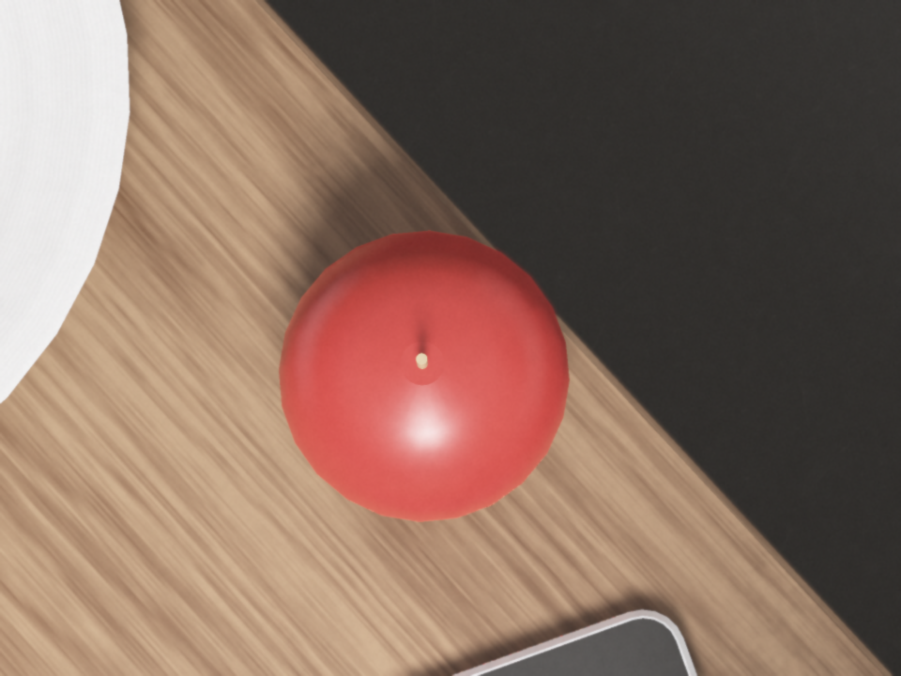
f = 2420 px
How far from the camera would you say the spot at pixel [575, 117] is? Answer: 1548 mm.
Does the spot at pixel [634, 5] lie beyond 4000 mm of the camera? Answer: No.
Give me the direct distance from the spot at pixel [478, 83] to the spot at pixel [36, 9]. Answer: 945 mm.
